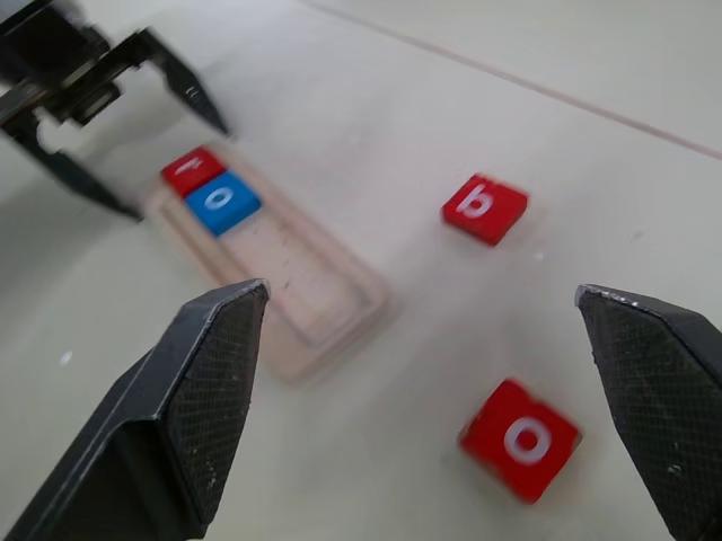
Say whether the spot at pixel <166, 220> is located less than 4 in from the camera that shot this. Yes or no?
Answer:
no
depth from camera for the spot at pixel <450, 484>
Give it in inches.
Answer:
5.5 in
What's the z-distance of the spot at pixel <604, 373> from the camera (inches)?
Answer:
3.7 in
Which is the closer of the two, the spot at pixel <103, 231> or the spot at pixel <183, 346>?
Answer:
the spot at pixel <183, 346>
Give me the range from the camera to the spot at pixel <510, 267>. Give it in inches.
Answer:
7.3 in
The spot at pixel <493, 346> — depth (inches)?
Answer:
6.5 in
